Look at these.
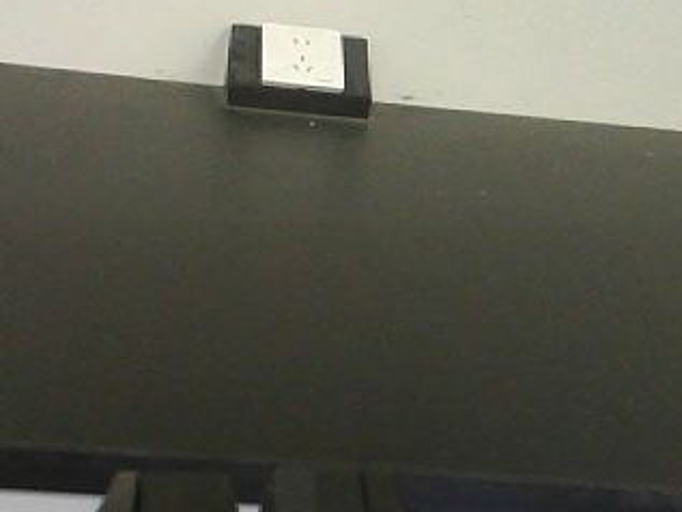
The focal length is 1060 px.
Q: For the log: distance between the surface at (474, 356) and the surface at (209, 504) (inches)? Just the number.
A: 19.8
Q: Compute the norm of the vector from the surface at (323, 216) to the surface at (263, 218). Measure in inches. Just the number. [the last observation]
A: 2.0
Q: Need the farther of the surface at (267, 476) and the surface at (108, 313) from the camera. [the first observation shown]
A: surface at (108, 313)
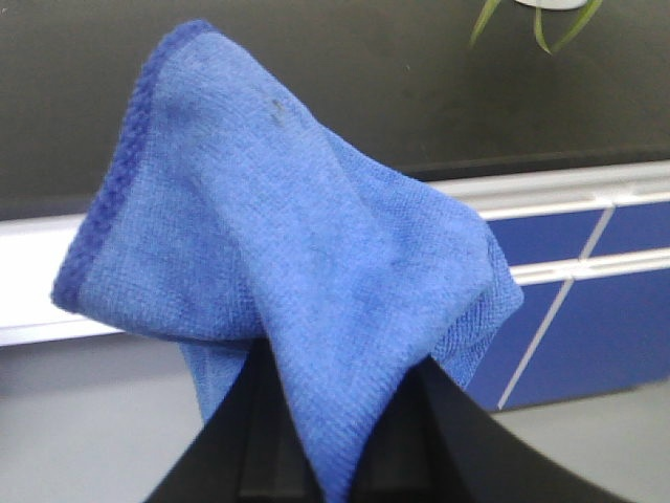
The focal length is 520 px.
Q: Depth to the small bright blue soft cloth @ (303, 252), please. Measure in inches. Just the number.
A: 4.0
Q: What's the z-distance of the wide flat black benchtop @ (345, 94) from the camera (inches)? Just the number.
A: 25.8
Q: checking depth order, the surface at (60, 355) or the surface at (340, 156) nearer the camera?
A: surface at (340, 156)
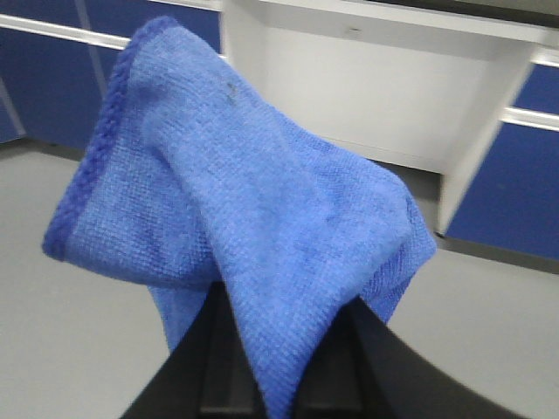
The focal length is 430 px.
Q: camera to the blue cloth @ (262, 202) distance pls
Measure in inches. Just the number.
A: 4.1
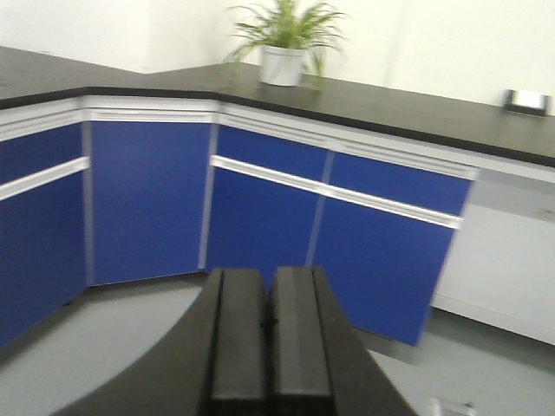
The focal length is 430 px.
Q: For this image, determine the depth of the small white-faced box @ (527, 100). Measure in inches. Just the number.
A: 63.4
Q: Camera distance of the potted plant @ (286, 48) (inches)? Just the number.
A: 60.9
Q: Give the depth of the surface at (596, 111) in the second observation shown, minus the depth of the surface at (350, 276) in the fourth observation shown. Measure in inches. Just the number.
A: -29.0
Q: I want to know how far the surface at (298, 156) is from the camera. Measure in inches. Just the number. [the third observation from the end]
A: 4.5
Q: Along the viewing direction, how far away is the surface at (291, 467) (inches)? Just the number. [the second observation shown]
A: 3.0
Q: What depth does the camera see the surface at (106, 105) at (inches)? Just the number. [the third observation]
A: 4.2
